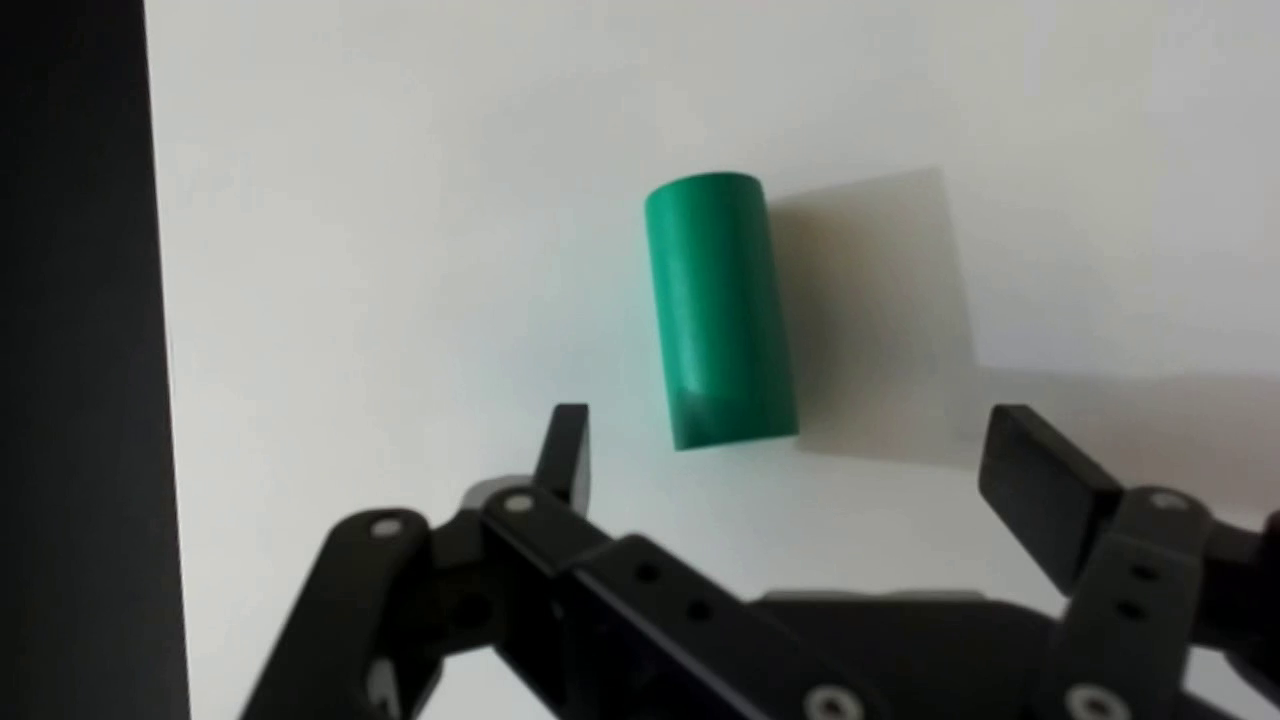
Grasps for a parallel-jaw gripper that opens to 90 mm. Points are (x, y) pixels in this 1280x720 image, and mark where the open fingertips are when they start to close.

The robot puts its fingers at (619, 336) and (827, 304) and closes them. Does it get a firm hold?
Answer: Yes

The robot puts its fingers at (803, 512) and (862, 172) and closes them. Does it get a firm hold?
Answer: No

